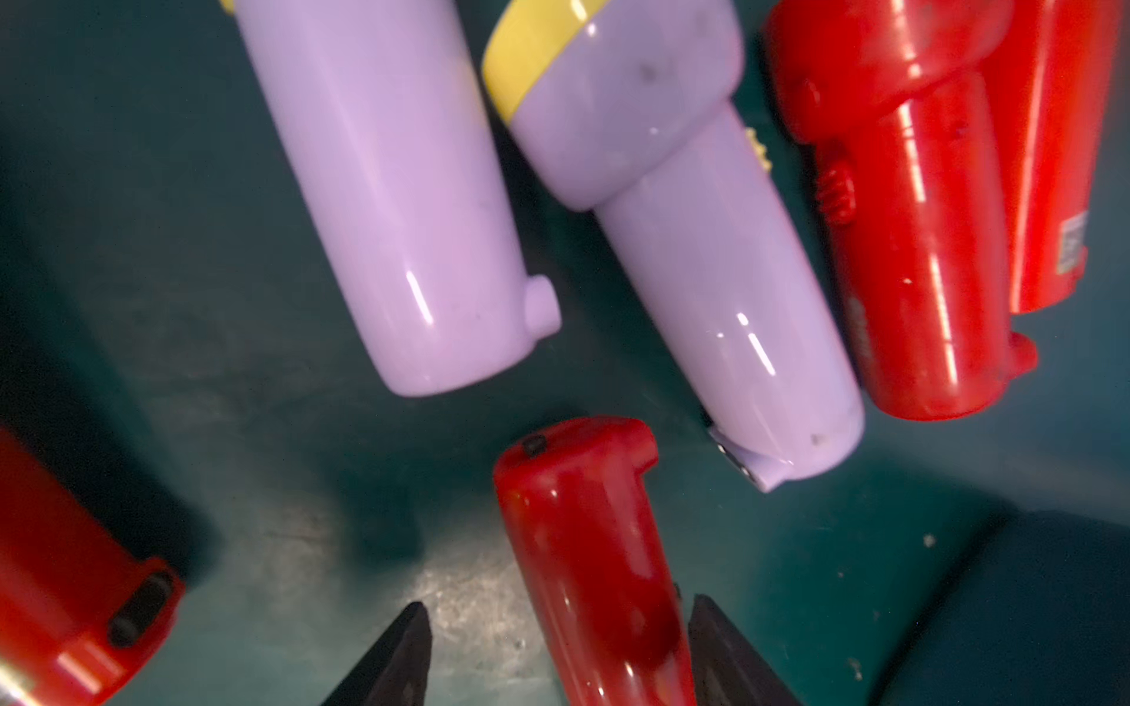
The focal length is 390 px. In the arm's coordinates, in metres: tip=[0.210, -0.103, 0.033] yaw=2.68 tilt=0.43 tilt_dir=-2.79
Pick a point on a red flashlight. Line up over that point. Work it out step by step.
Red flashlight: at (582, 533)
Going straight down, the gripper lands at: (558, 597)
Gap right in the picture ≈ 0.003 m
Gap up in the picture ≈ 0.019 m
Picture right, in the arm's axes = (cos(yaw), sin(yaw)) = (cos(2.68), sin(2.68)) = (-0.895, 0.445)
Picture up, in the arm's axes = (-sin(yaw), cos(yaw)) = (-0.445, -0.895)
Move = gap right * picture right + gap up * picture up = 0.003 * (-0.895, 0.445) + 0.019 * (-0.445, -0.895) = (-0.011, -0.016) m
Target = tip + move = (0.210, -0.103) + (-0.011, -0.016) = (0.199, -0.119) m
Distance to move = sqrt((-0.011)^2 + (-0.016)^2) = 0.019 m
Lined up before the move (within 0.02 m)? 0.019 < 0.02, so yes
